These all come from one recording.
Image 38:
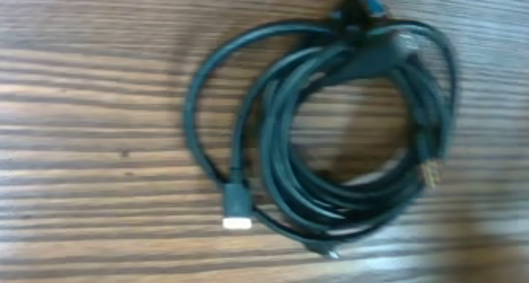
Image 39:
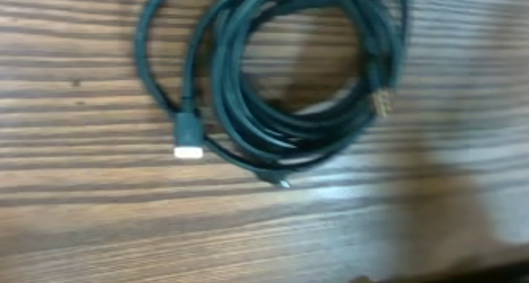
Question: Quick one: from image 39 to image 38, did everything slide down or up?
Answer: down

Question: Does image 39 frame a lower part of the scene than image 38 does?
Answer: yes

